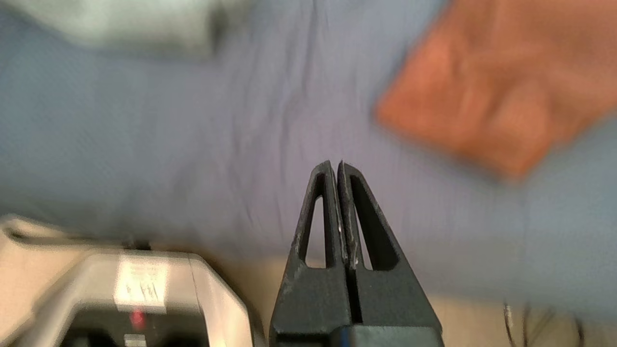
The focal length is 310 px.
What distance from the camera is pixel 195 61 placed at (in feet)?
1.302

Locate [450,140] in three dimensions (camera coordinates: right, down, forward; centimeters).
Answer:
(16.3, -3.9, 35.9)

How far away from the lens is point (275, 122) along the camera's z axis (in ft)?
1.225

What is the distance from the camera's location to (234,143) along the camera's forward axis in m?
0.372

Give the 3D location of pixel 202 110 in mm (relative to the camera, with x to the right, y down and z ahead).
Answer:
(-132, -79, 384)

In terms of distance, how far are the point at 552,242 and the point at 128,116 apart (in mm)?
523

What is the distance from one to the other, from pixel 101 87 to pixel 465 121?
44.3 cm

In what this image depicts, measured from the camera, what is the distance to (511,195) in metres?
0.361

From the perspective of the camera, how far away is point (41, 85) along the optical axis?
38.2 cm

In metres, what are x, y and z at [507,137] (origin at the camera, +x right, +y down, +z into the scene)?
(0.216, -0.041, 0.338)

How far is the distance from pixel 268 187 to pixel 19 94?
0.327m

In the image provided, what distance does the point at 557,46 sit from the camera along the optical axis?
0.359m

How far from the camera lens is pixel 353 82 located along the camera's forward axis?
391 millimetres

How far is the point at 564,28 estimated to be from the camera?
0.357 m

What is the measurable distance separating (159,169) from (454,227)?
1.155 feet

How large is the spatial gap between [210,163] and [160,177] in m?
0.063

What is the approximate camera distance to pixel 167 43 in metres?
0.392

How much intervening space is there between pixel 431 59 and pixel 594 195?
0.813 ft
